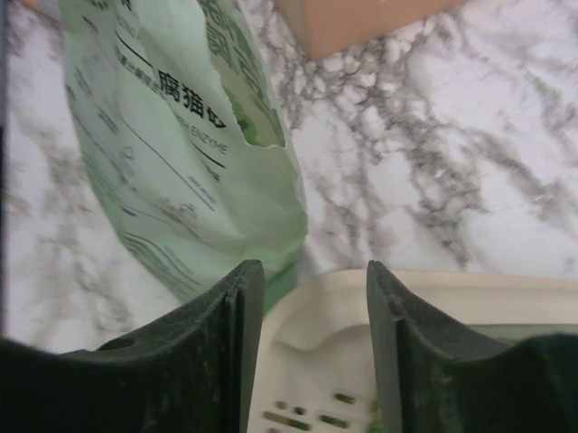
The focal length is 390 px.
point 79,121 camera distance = 27.6cm.
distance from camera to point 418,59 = 40.3cm.
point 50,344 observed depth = 34.2cm.
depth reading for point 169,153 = 20.3cm.
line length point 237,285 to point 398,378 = 5.5cm.
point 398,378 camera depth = 7.8cm.
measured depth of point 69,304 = 35.2cm.
